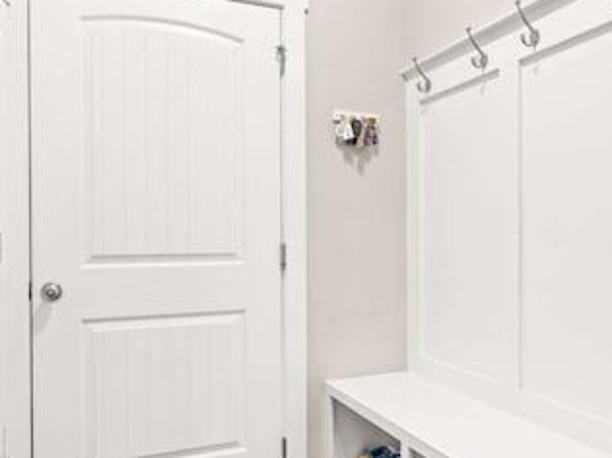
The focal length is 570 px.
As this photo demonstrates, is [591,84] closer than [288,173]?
Yes

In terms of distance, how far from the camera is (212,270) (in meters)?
2.01

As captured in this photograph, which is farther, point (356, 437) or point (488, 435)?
point (356, 437)

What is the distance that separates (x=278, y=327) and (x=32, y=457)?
91cm

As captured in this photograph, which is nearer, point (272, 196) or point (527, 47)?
point (527, 47)

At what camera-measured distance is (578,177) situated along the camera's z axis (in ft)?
5.09

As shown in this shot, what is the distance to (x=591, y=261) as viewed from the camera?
151 centimetres

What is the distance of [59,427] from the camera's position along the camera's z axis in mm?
1812

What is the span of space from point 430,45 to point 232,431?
165 cm

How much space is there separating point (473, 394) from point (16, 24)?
75.4 inches

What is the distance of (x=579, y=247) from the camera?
5.06ft

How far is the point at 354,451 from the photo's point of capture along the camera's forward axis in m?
2.19

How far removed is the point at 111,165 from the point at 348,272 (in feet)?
3.18

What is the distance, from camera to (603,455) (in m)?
1.43

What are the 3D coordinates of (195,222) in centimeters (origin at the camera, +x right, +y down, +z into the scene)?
(-39, -2, 199)

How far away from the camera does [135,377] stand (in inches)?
75.3

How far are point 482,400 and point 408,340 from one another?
48 centimetres

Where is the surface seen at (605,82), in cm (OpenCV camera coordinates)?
(77, -38, 147)

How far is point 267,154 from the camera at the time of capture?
209 centimetres

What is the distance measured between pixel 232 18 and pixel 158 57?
31 cm

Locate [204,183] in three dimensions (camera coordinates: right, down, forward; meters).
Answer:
(-0.36, -0.16, 2.00)
